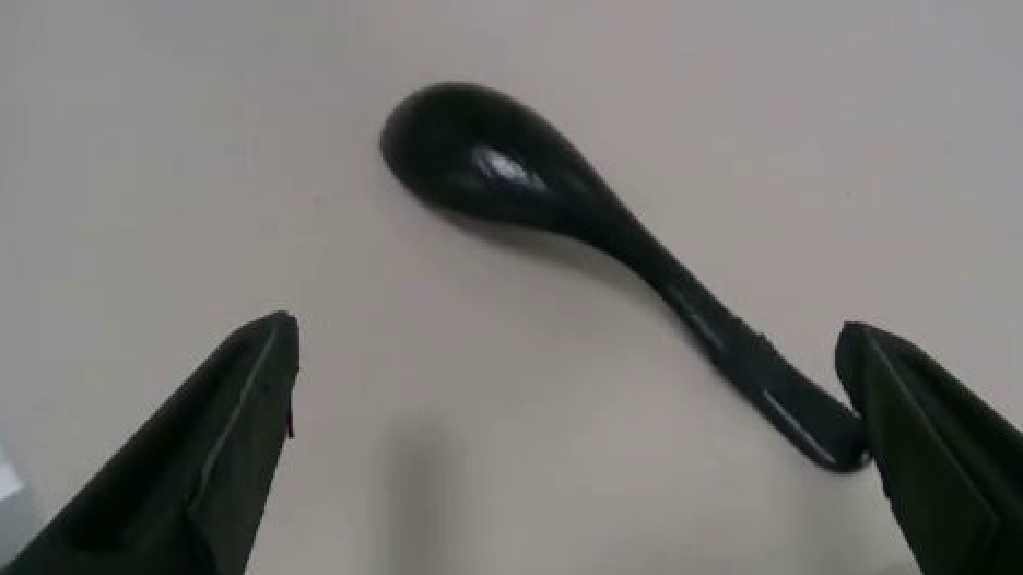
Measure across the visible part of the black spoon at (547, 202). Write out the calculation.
Actual span ≈ 14.8 cm
Edge pixels: (400, 104), (804, 374)
Span in the image = √((804 - 400)² + (374 - 104)²) = 486 px
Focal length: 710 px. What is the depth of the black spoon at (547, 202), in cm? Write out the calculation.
Depth = focal length × actual span / span in the image = 710 × 14.8 / 486 = 21.6 cm
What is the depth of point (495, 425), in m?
0.21
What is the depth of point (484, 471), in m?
0.20
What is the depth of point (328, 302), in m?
0.21
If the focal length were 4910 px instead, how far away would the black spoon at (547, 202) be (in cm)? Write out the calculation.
Depth = focal length × actual span / span in the image = 4910 × 14.8 / 486 = 149.5 cm
